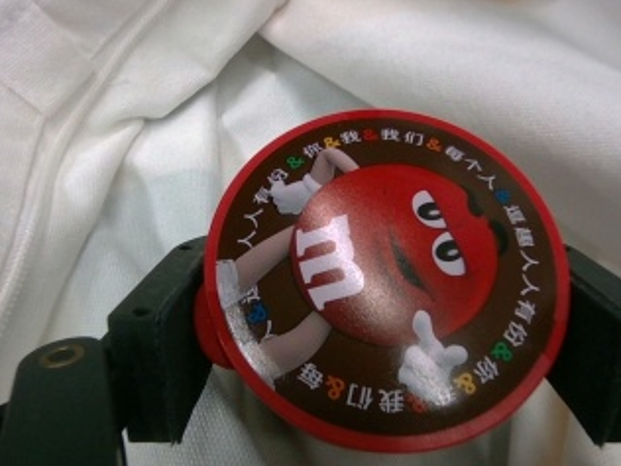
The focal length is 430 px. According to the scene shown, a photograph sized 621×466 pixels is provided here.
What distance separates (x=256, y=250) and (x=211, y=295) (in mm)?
12

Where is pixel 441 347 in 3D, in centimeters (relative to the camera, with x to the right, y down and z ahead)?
(2.1, 1.8, 6.6)

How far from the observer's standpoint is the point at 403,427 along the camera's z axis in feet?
0.207

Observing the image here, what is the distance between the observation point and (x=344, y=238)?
7.4 centimetres

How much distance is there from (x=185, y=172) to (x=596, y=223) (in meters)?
0.129

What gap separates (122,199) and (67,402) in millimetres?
102

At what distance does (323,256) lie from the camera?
7.3 cm

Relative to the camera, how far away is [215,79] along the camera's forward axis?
17.6 cm

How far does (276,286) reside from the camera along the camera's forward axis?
0.237 ft

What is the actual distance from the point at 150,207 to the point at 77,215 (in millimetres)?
24

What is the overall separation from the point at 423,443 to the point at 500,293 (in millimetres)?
27

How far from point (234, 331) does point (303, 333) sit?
0.036 feet

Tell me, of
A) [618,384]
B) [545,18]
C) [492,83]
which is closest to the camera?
[618,384]

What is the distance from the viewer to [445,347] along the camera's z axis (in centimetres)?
6.6

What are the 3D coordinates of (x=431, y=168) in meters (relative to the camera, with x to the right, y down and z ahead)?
(0.023, -0.012, 0.080)

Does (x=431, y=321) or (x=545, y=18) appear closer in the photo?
(x=431, y=321)

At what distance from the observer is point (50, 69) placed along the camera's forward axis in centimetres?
13.7

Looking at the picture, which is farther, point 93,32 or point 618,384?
point 93,32

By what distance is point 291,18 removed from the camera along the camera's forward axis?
0.157 metres

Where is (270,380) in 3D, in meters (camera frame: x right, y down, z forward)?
(-0.006, 0.021, 0.062)

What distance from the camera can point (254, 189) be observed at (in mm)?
74

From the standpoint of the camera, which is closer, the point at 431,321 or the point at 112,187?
the point at 431,321

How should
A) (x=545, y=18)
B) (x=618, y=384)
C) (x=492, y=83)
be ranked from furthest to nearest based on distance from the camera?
(x=545, y=18) > (x=492, y=83) > (x=618, y=384)
